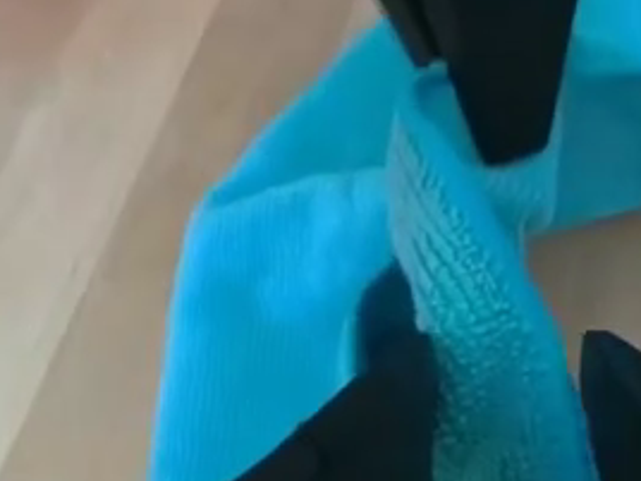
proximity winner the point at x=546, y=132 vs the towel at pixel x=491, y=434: the towel at pixel x=491, y=434
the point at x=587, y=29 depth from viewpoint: 0.24 meters
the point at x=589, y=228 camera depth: 0.21 meters
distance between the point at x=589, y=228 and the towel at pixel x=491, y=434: 0.13 meters
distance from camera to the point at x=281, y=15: 0.27 meters
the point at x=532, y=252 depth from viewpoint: 0.21 meters
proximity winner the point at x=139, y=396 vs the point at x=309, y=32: the point at x=139, y=396
